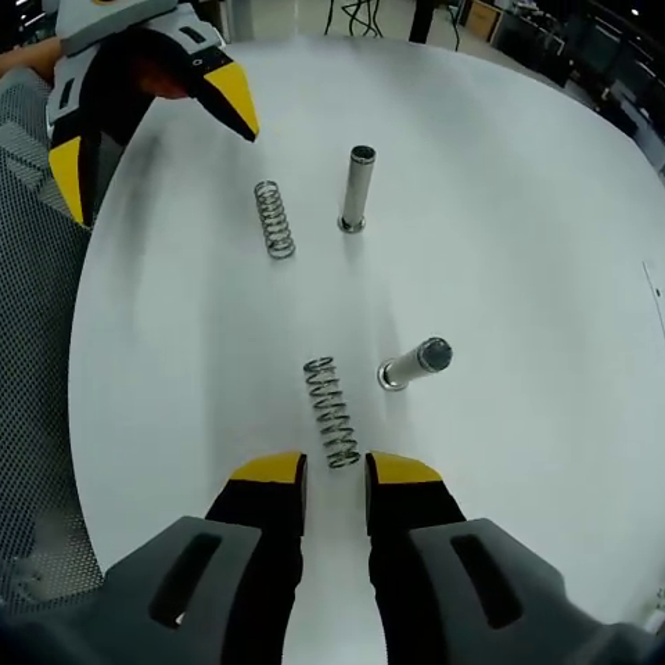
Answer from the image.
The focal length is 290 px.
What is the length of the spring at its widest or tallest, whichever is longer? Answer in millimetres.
55
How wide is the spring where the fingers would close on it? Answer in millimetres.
16
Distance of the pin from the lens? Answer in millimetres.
95
